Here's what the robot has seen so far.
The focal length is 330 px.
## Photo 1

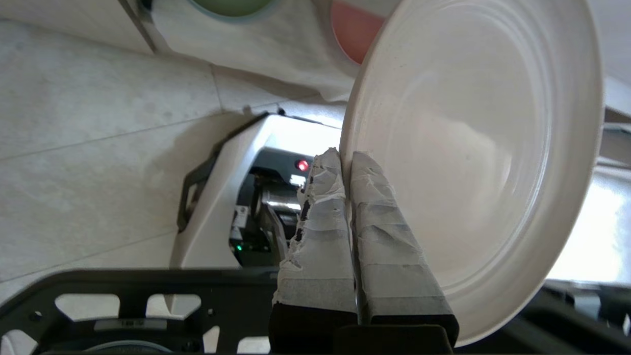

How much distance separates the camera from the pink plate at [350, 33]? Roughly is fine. 63 centimetres.
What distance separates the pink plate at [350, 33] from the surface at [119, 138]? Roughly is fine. 73 centimetres.
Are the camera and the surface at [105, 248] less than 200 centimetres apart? Yep.
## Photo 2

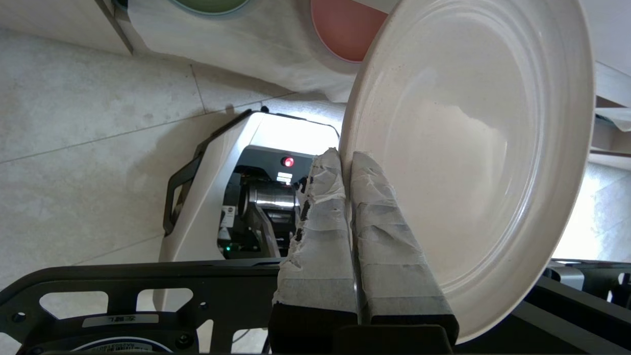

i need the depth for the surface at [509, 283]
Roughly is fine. 21 centimetres.
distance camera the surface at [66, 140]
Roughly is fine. 90 centimetres.
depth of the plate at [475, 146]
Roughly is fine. 20 centimetres.
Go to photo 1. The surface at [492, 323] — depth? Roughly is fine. 19 centimetres.
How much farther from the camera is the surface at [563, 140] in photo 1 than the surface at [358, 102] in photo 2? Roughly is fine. 7 centimetres.
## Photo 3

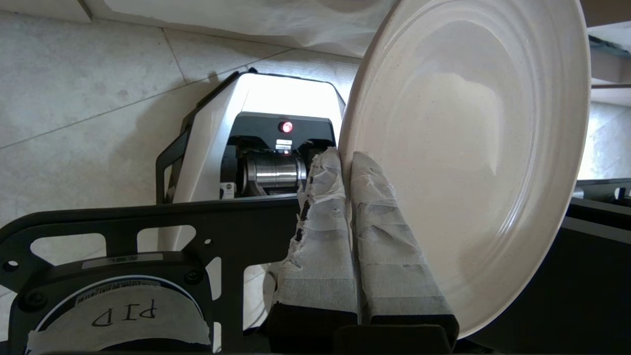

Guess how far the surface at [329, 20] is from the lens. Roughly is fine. 58 centimetres.
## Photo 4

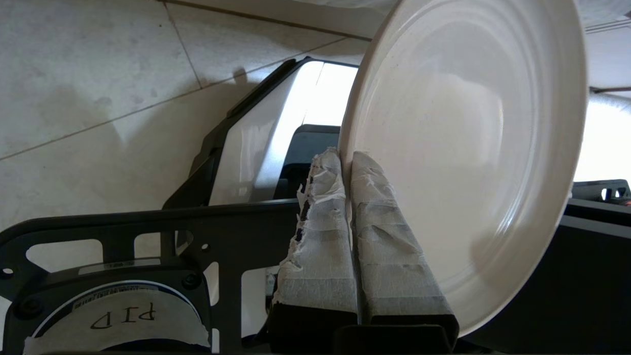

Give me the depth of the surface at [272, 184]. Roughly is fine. 46 centimetres.
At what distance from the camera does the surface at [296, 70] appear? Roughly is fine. 46 centimetres.
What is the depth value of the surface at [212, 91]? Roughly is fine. 62 centimetres.
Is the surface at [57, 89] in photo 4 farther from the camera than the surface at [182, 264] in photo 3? Yep.
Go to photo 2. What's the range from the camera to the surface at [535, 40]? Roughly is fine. 19 centimetres.
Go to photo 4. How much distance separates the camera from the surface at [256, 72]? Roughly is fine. 65 centimetres.
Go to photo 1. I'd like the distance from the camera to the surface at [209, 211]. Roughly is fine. 83 centimetres.
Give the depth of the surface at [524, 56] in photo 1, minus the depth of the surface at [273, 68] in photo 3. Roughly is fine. -80 centimetres.
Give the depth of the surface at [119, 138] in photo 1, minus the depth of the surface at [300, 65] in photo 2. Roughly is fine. 32 centimetres.
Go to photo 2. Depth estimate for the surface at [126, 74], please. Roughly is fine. 92 centimetres.
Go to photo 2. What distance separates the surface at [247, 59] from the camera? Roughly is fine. 62 centimetres.
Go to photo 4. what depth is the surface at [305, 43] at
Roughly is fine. 69 centimetres.
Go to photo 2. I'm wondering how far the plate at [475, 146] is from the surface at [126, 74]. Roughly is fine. 98 centimetres.
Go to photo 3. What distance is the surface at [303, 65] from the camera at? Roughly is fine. 103 centimetres.
